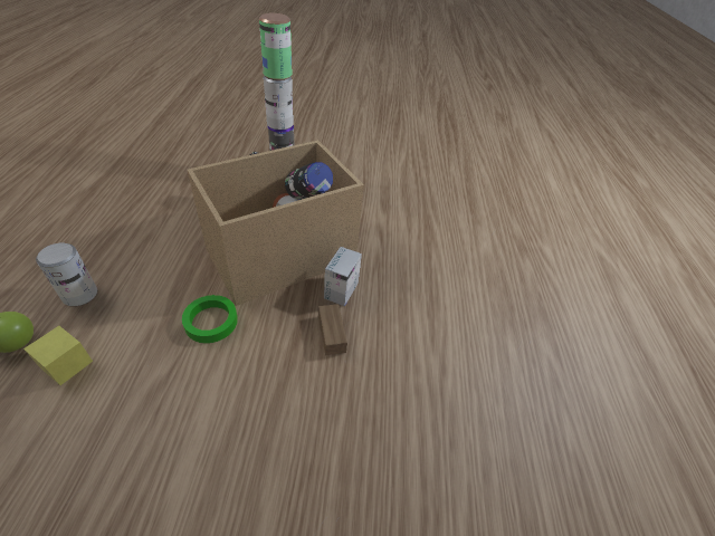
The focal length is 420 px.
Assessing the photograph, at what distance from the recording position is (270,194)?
0.986 m

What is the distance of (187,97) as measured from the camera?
5.091ft

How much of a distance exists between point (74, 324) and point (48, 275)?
10.8 centimetres

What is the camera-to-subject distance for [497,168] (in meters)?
1.373

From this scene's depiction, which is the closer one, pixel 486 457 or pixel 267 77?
pixel 486 457

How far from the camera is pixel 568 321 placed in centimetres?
92.9

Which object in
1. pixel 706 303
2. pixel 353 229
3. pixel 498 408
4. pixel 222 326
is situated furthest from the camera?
pixel 706 303

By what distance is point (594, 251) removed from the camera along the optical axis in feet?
3.634

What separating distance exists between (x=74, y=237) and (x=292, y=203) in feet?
1.928

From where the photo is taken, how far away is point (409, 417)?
0.741 metres

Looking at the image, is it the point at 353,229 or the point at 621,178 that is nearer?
the point at 353,229

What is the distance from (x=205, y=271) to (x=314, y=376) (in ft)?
1.210

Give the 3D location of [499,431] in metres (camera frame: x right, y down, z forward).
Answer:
(0.252, 0.290, 0.736)

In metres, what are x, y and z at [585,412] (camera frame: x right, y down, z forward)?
(0.426, 0.270, 0.775)

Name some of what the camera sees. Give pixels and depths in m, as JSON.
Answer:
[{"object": "jar", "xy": [308, 181], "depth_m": 0.852}, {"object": "box", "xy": [342, 276], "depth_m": 0.845}, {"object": "can", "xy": [278, 103], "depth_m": 0.989}, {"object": "block", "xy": [59, 355], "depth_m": 0.704}]

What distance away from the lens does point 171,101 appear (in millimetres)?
1523

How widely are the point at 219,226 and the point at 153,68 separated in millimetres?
1369

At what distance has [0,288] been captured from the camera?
0.868 m
